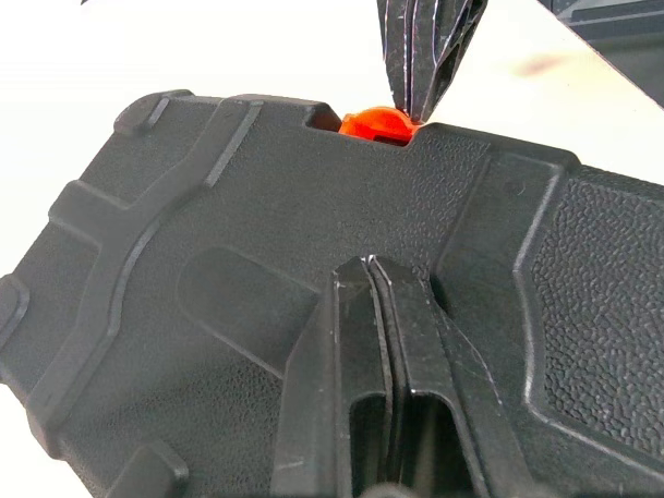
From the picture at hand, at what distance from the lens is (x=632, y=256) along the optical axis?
9.1cm

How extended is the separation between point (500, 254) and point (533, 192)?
18mm

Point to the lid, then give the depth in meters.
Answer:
[367,264], 0.093 meters

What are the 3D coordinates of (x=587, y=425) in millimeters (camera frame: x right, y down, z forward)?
(49, 34, 81)

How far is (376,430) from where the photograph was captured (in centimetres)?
6.0

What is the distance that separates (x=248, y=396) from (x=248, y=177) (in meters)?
0.068

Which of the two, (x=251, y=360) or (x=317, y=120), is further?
(x=317, y=120)

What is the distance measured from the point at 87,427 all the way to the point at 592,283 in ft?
0.453

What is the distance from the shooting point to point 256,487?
9.4 cm

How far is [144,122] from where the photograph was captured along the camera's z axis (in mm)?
177

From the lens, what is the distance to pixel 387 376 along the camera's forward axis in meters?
0.061

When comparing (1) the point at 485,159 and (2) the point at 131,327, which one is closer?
(1) the point at 485,159

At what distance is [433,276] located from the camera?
0.101 meters

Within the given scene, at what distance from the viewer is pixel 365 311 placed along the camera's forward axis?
0.234ft

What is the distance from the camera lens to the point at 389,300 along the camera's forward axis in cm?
7.6

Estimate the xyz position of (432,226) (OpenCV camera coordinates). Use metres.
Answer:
(0.025, -0.006, 0.106)

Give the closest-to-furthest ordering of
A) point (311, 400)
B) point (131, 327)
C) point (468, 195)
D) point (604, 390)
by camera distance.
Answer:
point (311, 400)
point (604, 390)
point (468, 195)
point (131, 327)

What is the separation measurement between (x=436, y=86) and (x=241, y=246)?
0.077m
